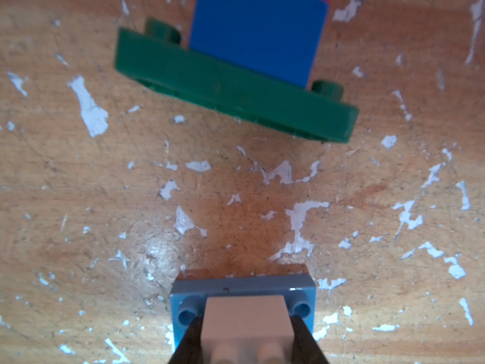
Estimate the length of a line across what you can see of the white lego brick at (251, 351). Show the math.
Physical size ≈ 2.9 cm
Opposite edges: (202, 351), (291, 351)
Size in pixels = 291 - 202 = 89 px
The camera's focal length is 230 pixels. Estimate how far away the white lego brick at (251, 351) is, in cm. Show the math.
Depth = focal length * physical size / size in pixels = 230 * 2.9 / 89 = 7.5 cm
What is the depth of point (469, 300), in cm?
12.2
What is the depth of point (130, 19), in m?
0.080
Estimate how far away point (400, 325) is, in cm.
12.2
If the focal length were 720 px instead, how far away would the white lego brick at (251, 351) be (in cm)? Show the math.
Depth = focal length * physical size / size in pixels = 720 * 2.9 / 89 = 23.5 cm
